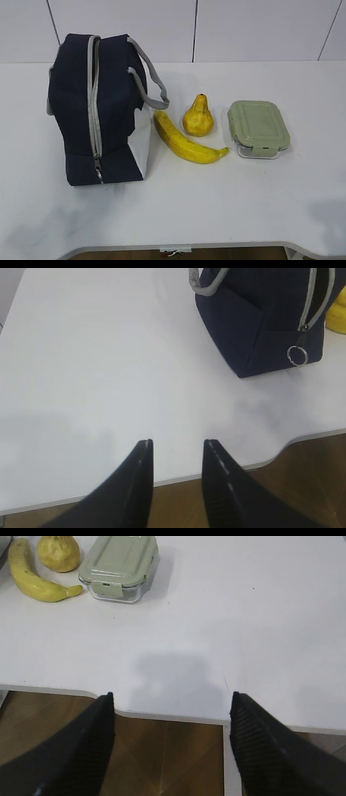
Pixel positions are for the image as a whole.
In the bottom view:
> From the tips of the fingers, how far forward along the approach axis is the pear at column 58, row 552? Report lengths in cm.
37.7 centimeters
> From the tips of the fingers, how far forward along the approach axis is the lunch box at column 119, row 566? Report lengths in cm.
32.4 centimeters
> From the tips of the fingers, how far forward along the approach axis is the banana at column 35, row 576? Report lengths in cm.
34.2 centimeters
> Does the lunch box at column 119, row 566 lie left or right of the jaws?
Left
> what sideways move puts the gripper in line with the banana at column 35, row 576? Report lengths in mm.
Left: 208 millimeters
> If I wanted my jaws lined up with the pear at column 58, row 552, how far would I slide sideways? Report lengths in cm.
Left: 17.9 centimeters
